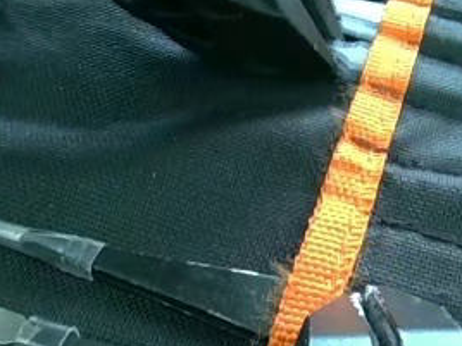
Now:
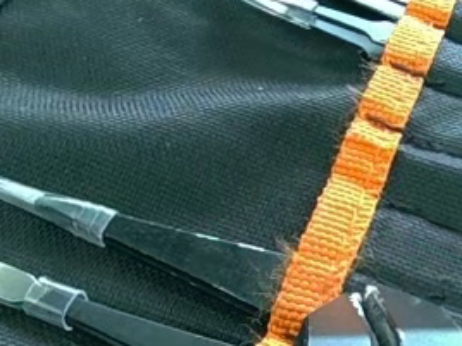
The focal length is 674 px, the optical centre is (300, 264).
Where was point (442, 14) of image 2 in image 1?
[415, 32]
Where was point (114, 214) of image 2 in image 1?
[103, 246]
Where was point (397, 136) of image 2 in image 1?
[382, 157]
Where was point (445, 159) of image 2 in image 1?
[431, 176]
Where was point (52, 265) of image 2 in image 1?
[42, 303]
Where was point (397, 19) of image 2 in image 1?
[371, 40]
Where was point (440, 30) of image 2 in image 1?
[414, 48]
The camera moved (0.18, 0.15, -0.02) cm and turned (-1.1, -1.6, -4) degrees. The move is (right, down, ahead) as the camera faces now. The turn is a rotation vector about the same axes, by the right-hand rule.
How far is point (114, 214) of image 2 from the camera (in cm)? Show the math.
In image 1: (103, 246)
Lens distortion: small
With the camera's turn undone = (103, 246) rotated by (1.1, 1.6, 4) degrees = (125, 220)
Parallax in x = 125 − 114 = 11 px
Pixels from centre = 125 − 300 = -175 px
Depth = (focal length × move right − pixels from centre × move ahead) ÷ parallax = (674 × 0.18 − (-175) × (-0.02)) ÷ 11 = (121.32 − 3.5) ÷ 11 = 117.82 ÷ 11 = 10.7 cm
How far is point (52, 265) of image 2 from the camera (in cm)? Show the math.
In image 1: (42, 303)
Lens distortion: small
With the camera's turn undone = (42, 303) rotated by (1.1, 1.6, 4) degrees = (62, 272)
Parallax in x = 62 − 52 = 10 px
Pixels from centre = 62 − 300 = -238 px
Depth = (focal length × move right − pixels from centre × move ahead) ÷ parallax = (674 × 0.18 − (-238) × (-0.02)) ÷ 10 = (121.32 − 4.76) ÷ 10 = 116.56 ÷ 10 = 11.7 cm
